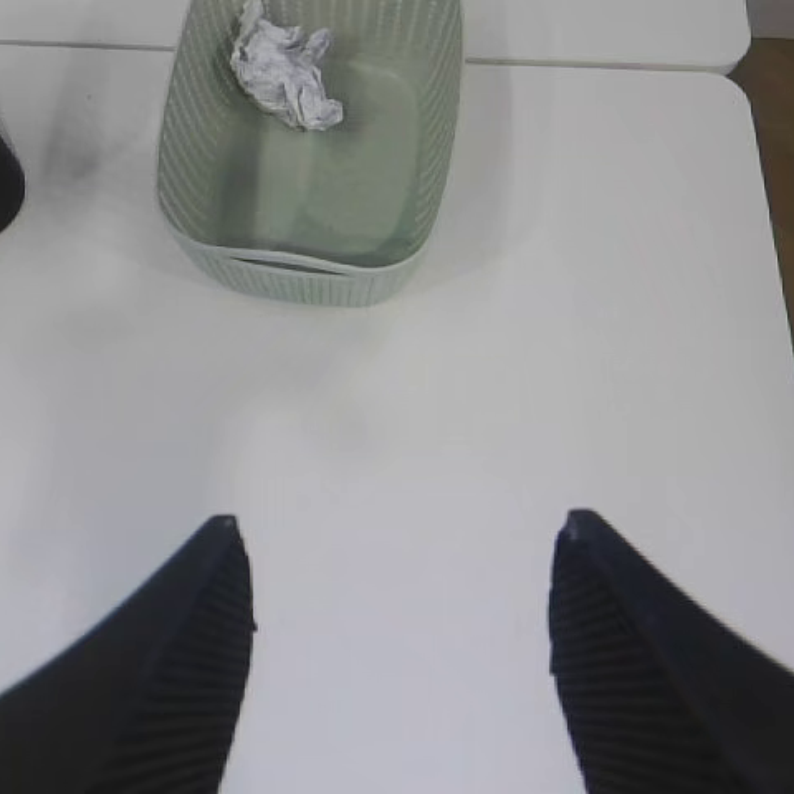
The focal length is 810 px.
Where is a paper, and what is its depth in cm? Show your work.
Pixel: (275, 58)
Opposite edges: (271, 113), (304, 36)
Size in pixels = sqrt((304 - 271)**2 + (113 - 36)**2) = 84 px
Real size ~ 5.5 cm
Distance from the camera = focal length * real size / size in pixels = 810 * 5.5 / 84 = 53.0 cm
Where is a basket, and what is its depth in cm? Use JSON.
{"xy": [293, 215], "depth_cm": 51.9}
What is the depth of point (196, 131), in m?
0.482
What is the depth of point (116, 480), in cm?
46.3
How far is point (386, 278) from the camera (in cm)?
43.8
